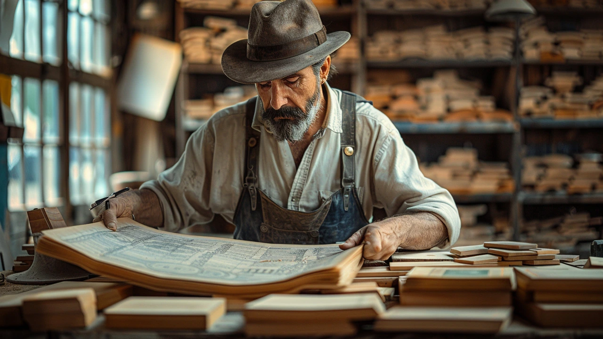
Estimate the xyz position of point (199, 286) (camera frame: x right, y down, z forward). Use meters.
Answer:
(-0.23, 0.27, 1.18)

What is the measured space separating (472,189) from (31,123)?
3718 mm

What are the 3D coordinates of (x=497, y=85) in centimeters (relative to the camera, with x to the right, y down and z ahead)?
(193, -82, 512)

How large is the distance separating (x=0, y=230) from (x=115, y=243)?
3.19 ft

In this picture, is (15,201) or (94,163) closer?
(15,201)

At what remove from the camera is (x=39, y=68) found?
3.91 metres

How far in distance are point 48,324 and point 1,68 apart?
9.39 ft

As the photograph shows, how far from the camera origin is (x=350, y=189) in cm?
217

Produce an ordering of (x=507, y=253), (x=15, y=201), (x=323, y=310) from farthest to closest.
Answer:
(x=15, y=201) → (x=507, y=253) → (x=323, y=310)

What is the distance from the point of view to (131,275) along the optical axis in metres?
1.22

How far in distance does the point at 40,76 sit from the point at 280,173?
2638 mm

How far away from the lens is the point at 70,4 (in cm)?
439

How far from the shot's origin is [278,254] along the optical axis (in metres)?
1.52

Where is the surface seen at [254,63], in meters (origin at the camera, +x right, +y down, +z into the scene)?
(-0.18, -0.41, 2.01)

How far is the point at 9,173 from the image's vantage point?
3.52m

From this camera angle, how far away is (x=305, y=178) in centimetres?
219

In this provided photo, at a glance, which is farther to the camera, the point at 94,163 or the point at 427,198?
the point at 94,163

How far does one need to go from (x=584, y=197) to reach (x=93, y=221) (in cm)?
461

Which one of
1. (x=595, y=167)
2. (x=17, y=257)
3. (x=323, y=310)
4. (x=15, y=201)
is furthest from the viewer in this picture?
(x=595, y=167)

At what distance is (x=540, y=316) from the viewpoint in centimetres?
103

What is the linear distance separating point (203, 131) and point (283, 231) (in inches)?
23.2

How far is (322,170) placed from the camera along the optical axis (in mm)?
2191

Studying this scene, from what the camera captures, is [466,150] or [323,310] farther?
[466,150]
